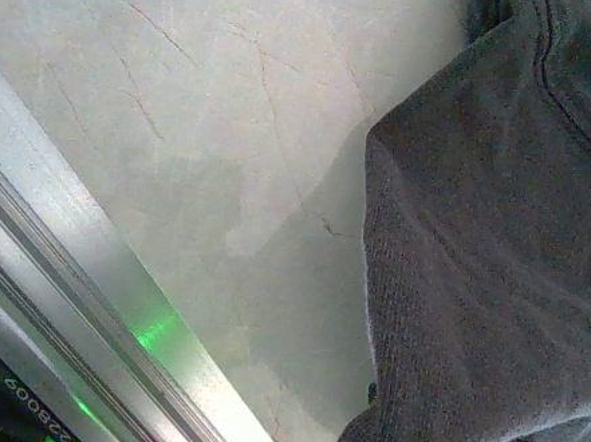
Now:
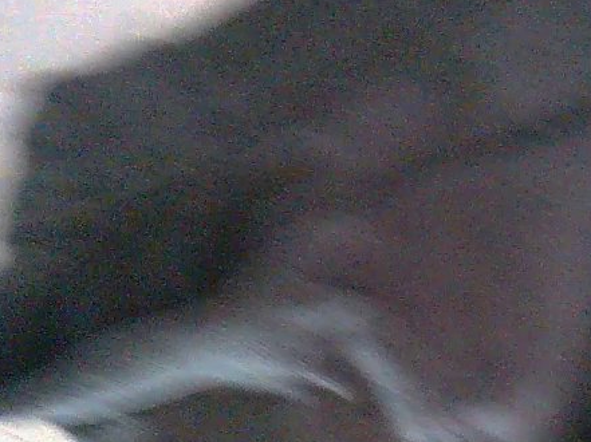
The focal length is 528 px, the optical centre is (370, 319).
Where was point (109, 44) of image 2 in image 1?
out of view
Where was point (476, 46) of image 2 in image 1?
out of view
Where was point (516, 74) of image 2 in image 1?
out of view
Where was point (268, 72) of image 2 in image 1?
out of view
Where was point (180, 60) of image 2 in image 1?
out of view
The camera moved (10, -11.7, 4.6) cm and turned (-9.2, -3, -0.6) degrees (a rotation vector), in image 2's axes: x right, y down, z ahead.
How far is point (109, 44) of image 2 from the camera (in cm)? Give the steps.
Match in image 1: out of view, so can't triangulate
Depth ≈ 9.3 cm
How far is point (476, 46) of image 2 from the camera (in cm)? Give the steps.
Match in image 1: out of view, so can't triangulate
Depth ≈ 11.0 cm
